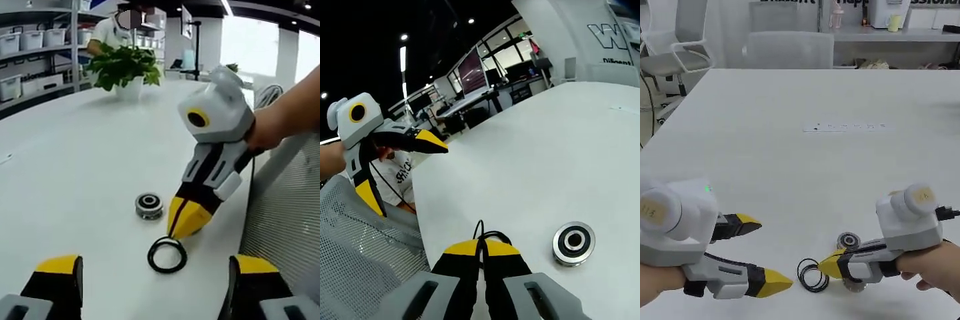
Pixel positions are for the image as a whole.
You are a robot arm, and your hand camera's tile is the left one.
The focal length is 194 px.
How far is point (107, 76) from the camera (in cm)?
80.5
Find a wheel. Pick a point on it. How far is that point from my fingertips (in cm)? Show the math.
Where the fingertips would meet: at (169, 260), depth ≈ 11.6 cm
Wheel: at (148, 206), depth ≈ 27.7 cm
Forward = object depth - fingertip depth = 27.7 - 11.6 = 16.1 cm
Right of the fingertips ≈ -2.7 cm
Down from the fingertips ≈ -0.6 cm
Distance = √(forward² + right² + down²) = √(16.1² + (-2.7)² + (-0.6)²) = 16.3 cm
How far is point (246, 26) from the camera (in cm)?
402.6
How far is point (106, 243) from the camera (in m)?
0.24
